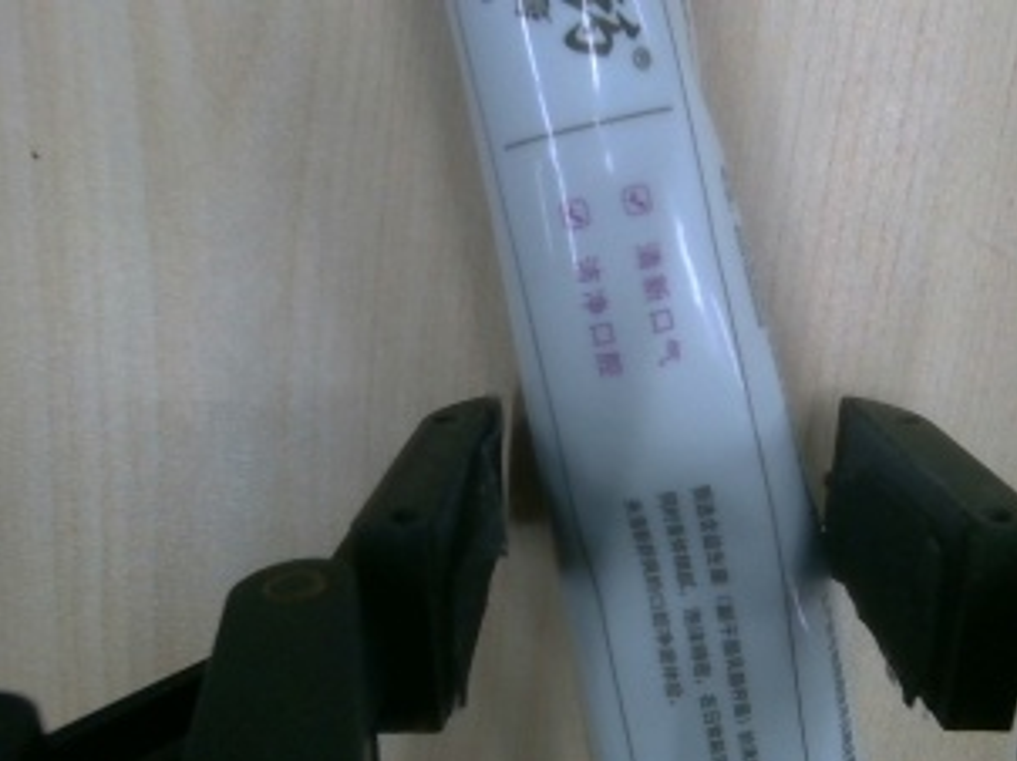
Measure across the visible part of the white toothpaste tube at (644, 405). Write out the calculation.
Physical span ≈ 3.1 cm
Edge pixels: (530, 428), (778, 380)
Span in pixels = √((778 - 530)² + (428 - 380)²) = 253 px
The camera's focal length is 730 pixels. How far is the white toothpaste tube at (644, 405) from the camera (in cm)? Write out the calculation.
Depth = focal length · physical span / span in pixels = 730 · 3.1 / 253 = 8.9 cm
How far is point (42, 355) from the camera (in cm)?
11.5
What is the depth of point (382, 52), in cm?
10.5
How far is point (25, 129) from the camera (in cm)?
10.8
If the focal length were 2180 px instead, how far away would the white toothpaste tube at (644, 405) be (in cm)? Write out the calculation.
Depth = focal length · physical span / span in pixels = 2180 · 3.1 / 253 = 26.7 cm
